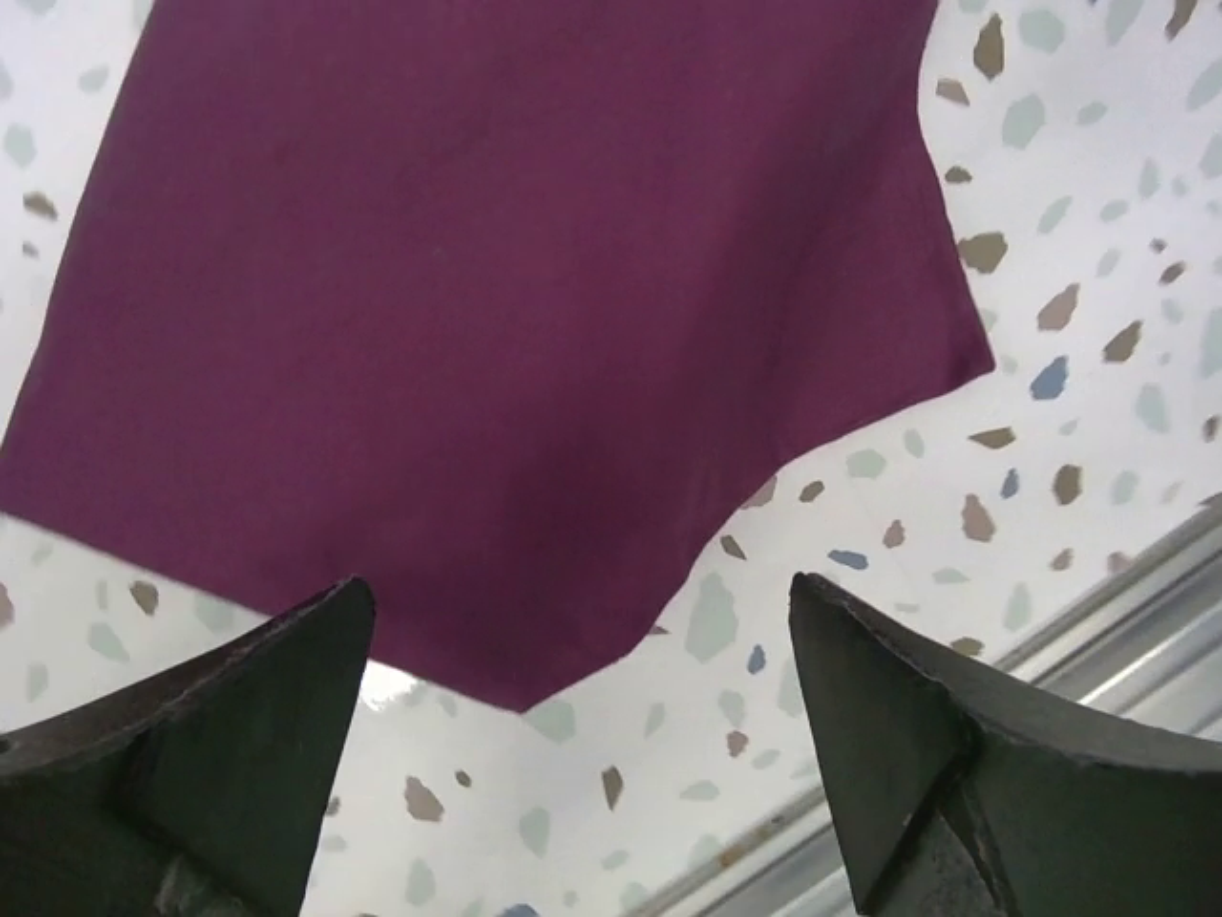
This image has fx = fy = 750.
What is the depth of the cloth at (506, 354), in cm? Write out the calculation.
Actual size ≈ 32.3 cm
Endpoints: (37, 354), (988, 354)
Apparent size = 988 - 37 = 951 px
Distance from the camera = focal length · actual size / apparent size = 750 · 32.3 / 951 = 25.5 cm
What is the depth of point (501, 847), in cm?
28.6
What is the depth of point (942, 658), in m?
0.101
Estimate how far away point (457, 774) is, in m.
0.279
